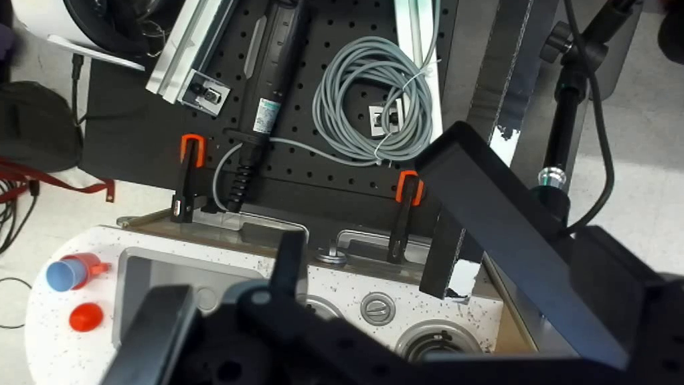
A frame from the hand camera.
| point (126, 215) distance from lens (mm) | 1425 |
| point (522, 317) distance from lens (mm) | 636 |
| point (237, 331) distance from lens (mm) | 111 |
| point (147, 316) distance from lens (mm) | 106 |
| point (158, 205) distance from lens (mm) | 1407 |
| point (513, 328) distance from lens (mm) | 642 |
